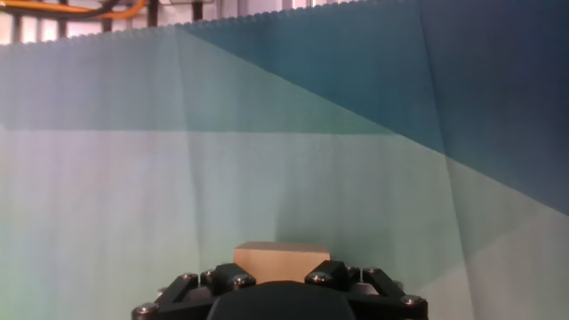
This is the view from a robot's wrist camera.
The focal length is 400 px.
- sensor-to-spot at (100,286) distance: 33 cm.
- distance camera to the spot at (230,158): 34 cm.
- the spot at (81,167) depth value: 34 cm.
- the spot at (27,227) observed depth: 34 cm.
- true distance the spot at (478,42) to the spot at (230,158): 24 cm.
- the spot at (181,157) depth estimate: 34 cm.
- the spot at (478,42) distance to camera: 35 cm.
